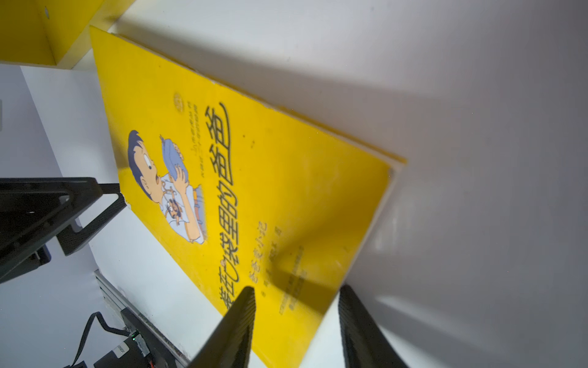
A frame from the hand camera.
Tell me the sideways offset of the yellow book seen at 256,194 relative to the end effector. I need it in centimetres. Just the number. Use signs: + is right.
-1.7
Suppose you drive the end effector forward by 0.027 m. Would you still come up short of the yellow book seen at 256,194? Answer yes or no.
No
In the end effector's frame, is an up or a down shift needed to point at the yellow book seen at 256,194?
up
